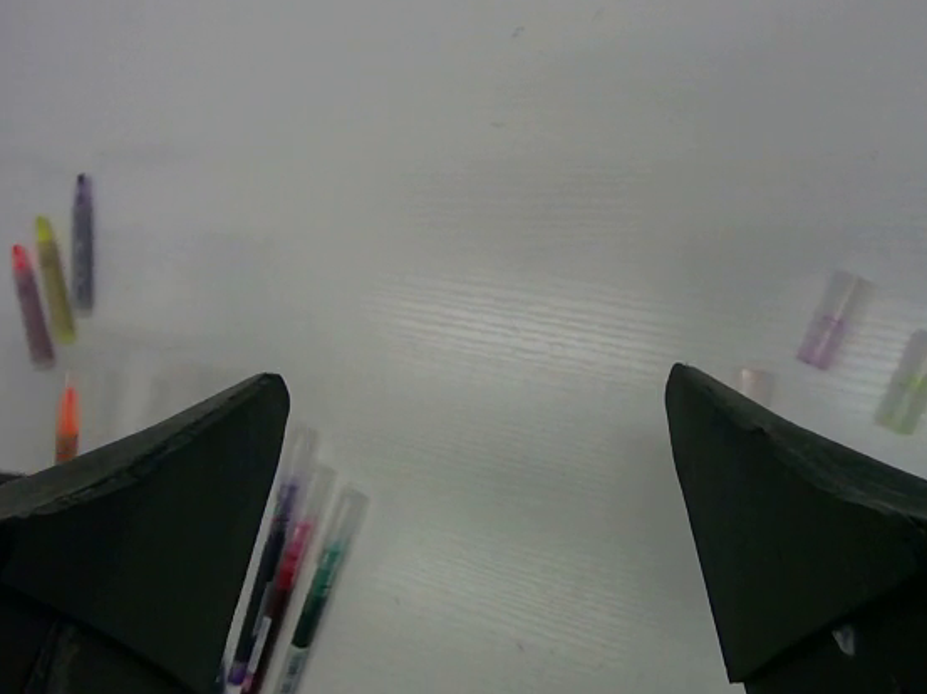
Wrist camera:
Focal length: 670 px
Please report the left/right offset of the purple pen located at <82, 269> from the gripper. Tell me briefly. -> About 0.279 meters to the left, I think.
What side-to-side motion aligns the claw with the green pen located at <351, 507>? Tell me briefly. -> About 0.070 meters to the left, I think.
How far are you from the orange pen located at <67, 428>? Measure from the fingertips. Tell me briefly. -> 0.413 meters from the fingertips.
